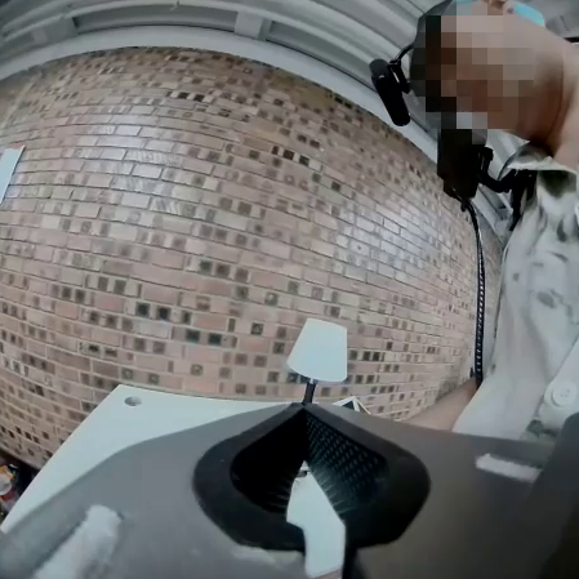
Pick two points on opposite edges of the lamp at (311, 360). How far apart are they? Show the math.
Actual span ≈ 19.6 cm
Edge pixels: (286, 361), (346, 359)
Span in the image = √((346 - 286)² + (361 - 359)²) = 60 px
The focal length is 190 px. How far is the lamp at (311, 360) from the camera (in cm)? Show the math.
Distance = focal length × actual span / span in the image = 190 × 19.6 / 60 = 62.1 cm
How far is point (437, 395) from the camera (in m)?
1.161
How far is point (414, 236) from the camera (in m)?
0.943
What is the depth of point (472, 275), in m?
1.236
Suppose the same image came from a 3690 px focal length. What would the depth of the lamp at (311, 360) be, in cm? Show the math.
Distance = focal length × actual span / span in the image = 3690 × 19.6 / 60 = 1205.4 cm
